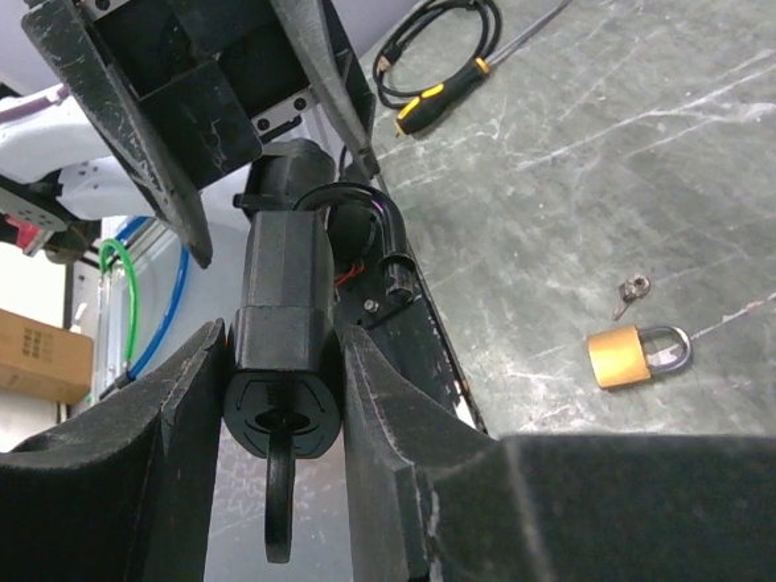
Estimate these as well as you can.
From the screwdriver seen at (430, 105) to the key seen at (636, 287) it is 27.3cm.
When the key and the screwdriver are compared by camera distance, the farther is the screwdriver.
The physical width of the padlock comes out to 3.3cm.
In camera coordinates, the padlock has a depth of 36.1cm.
